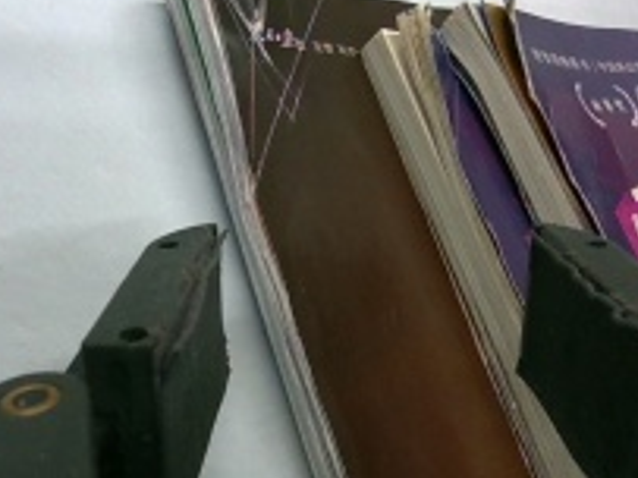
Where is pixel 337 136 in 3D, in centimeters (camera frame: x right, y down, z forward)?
(0.4, -2.3, 15.2)

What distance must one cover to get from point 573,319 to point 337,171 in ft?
0.232

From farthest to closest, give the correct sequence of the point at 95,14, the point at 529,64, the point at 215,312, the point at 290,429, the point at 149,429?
the point at 529,64
the point at 95,14
the point at 290,429
the point at 215,312
the point at 149,429

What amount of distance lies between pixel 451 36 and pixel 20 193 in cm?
10.5

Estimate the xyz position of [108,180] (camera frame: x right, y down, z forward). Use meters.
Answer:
(-0.039, -0.011, 0.128)

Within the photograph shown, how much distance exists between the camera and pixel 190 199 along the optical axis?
0.441ft

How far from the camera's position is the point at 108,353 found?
66 millimetres

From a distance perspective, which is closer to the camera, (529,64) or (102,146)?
(102,146)

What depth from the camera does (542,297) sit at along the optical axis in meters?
0.095

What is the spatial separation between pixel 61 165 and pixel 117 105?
1.9 cm

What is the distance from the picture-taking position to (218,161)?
134mm

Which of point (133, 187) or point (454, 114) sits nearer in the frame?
point (133, 187)

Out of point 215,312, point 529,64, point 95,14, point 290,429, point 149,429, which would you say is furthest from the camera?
point 529,64

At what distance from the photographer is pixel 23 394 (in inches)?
2.60

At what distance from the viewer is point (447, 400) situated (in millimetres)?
134

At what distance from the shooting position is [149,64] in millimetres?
145

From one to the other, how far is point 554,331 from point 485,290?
0.053m

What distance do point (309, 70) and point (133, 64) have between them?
3.9 cm

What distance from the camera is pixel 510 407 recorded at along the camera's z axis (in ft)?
0.456

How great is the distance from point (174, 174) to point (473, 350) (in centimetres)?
7.1

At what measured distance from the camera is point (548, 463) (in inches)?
5.26

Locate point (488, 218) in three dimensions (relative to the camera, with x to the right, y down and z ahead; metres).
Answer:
(0.036, -0.004, 0.147)
